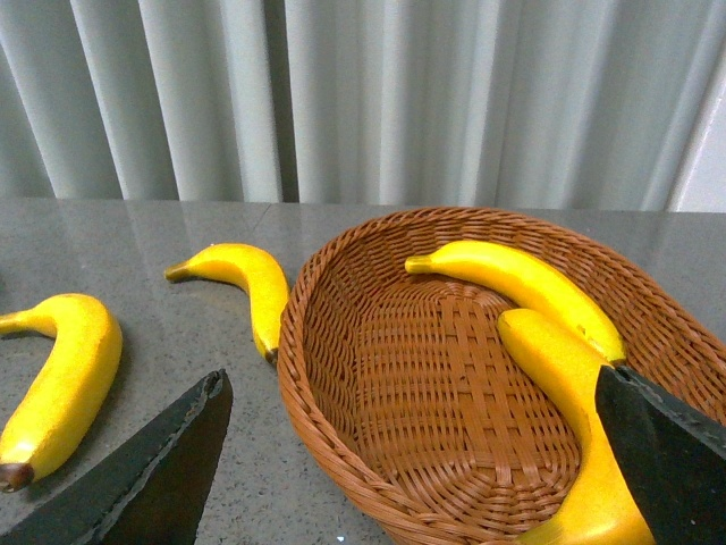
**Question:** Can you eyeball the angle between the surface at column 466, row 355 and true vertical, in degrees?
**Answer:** roughly 90 deg

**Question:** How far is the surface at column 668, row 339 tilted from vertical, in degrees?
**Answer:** roughly 20 deg

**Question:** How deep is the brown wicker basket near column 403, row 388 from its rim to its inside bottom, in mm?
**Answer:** roughly 58 mm

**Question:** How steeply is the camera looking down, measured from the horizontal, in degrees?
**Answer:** roughly 29 deg

